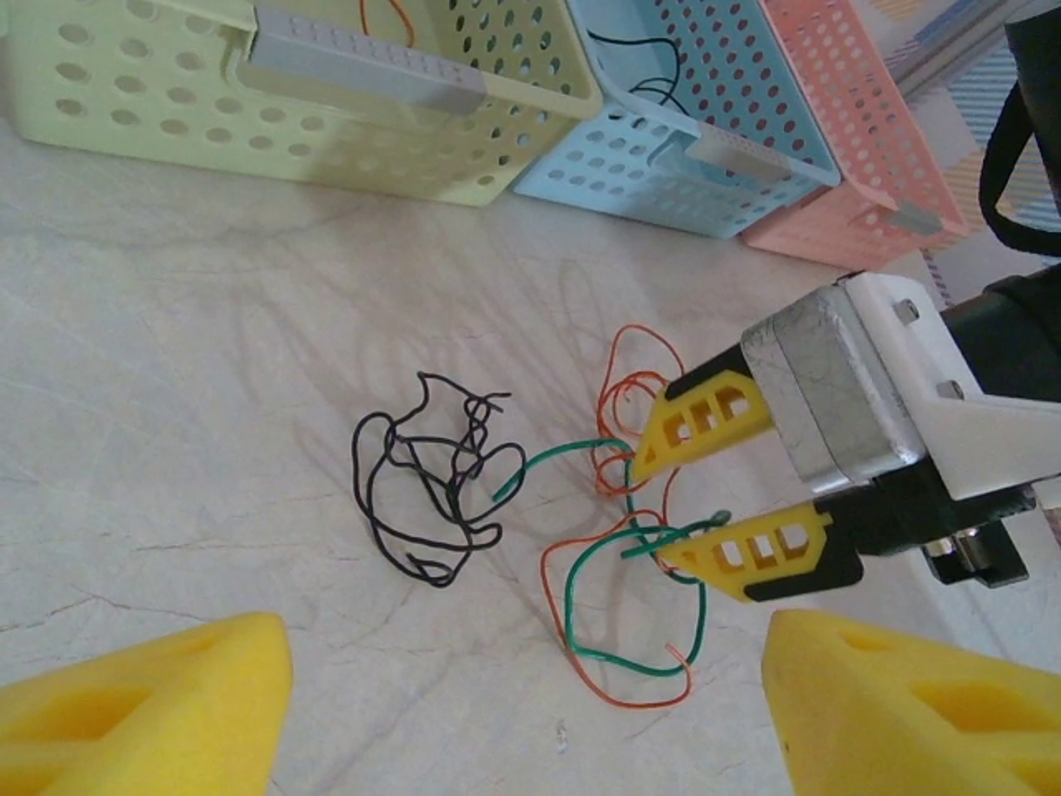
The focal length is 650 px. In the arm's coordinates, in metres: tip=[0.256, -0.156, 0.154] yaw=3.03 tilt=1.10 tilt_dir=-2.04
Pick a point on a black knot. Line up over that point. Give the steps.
Black knot: pixel (435, 481)
Spot straight below the gripper: (261, 716)
Offset right in the picture ≈ 0.048 m
Offset up in the picture ≈ 0.084 m
Picture right, in the arm's axes = (cos(yaw), sin(yaw)) = (cos(3.03), sin(3.03)) = (-0.994, 0.111)
Picture up, in the arm's axes = (-sin(yaw), cos(yaw)) = (-0.111, -0.994)
Move = offset right × picture right + offset up × picture up = 0.048 × (-0.994, 0.111) + 0.084 × (-0.111, -0.994) = (-0.057, -0.078) m
Goal = tip + move = (0.256, -0.156) + (-0.057, -0.078) = (0.199, -0.234) m
Length of the move = √((-0.057)² + (-0.078)²) = 0.097 m
Lined up to begin with (within 0.02 m)? 0.097 ≥ 0.02, so no
